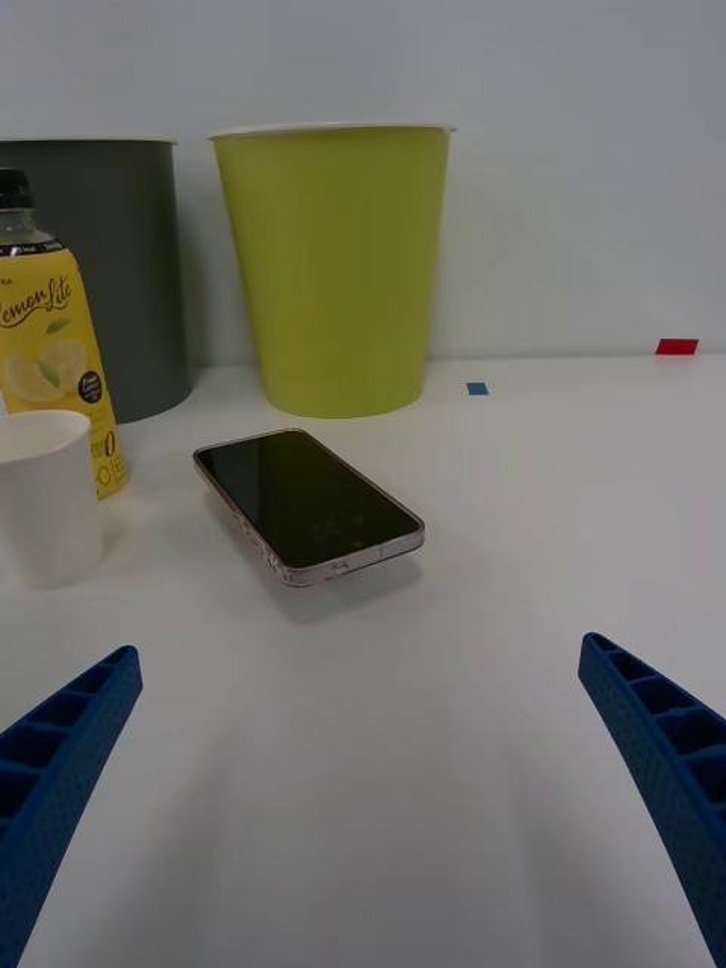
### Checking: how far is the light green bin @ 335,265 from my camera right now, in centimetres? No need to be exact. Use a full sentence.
The range from the camera to the light green bin @ 335,265 is 47 cm.

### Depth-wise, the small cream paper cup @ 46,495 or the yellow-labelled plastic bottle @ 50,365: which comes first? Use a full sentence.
In this photo, of the small cream paper cup @ 46,495 and the yellow-labelled plastic bottle @ 50,365, the one closer to the camera is the small cream paper cup.

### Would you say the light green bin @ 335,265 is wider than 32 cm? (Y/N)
N.

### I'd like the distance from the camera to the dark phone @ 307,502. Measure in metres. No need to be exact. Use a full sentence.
From the lens, the dark phone @ 307,502 is about 0.33 m away.

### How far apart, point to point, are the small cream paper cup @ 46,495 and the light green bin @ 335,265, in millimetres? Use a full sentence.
The direct distance between the small cream paper cup @ 46,495 and the light green bin @ 335,265 works out to 285 mm.

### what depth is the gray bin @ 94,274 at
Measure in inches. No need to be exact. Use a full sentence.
Looking through the camera, the gray bin @ 94,274 is about 19 in away.

